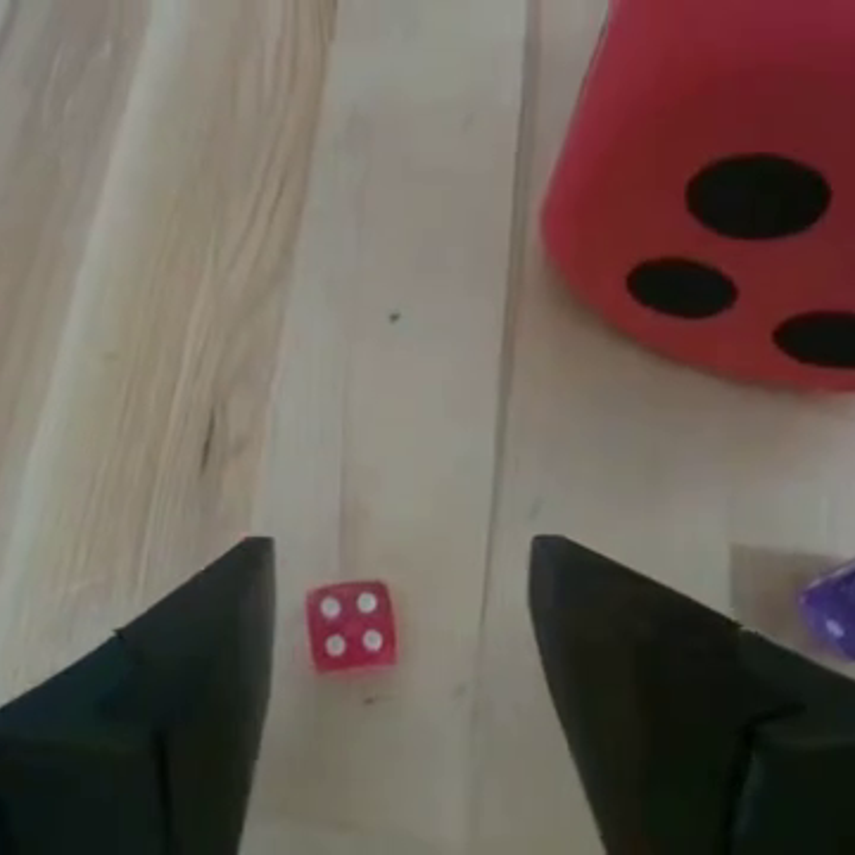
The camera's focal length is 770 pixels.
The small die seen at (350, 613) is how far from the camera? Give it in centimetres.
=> 12.3 cm
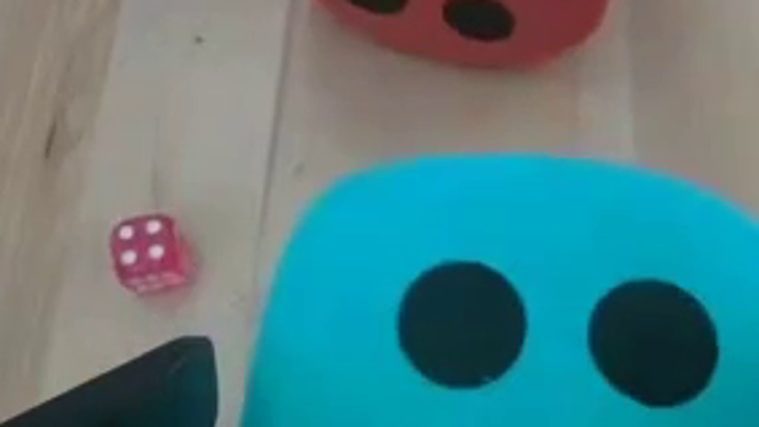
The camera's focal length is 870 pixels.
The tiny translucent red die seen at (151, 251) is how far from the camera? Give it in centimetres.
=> 18.8 cm
